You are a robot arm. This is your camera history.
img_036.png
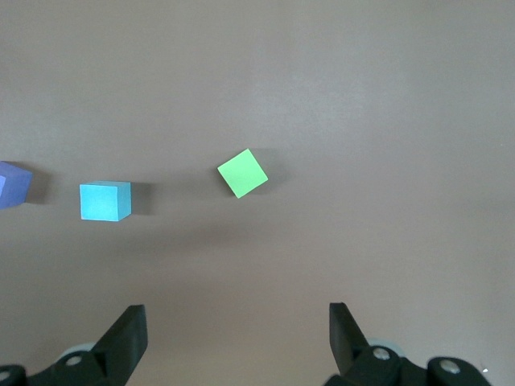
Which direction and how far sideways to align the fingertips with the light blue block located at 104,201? left 237mm
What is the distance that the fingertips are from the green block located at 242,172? approx. 348mm
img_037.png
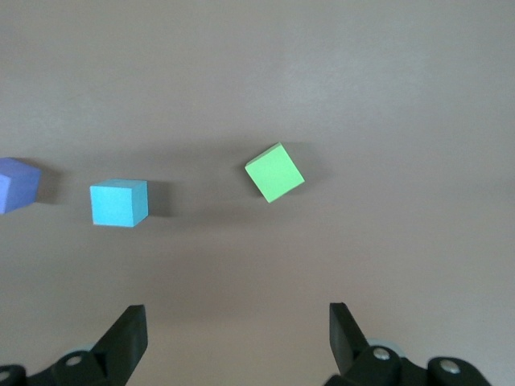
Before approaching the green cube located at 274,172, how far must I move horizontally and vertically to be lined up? right 33mm, then up 59mm
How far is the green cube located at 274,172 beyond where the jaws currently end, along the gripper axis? approx. 271mm
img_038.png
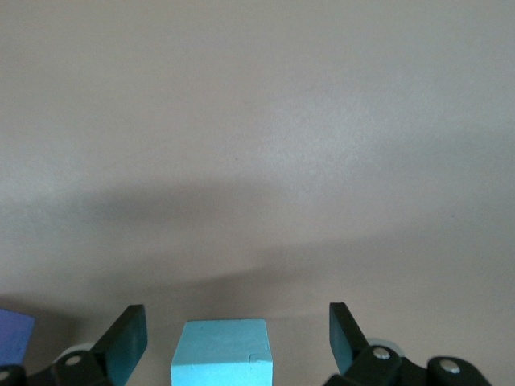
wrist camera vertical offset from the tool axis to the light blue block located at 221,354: down 47mm
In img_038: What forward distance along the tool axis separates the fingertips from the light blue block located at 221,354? approx. 30mm
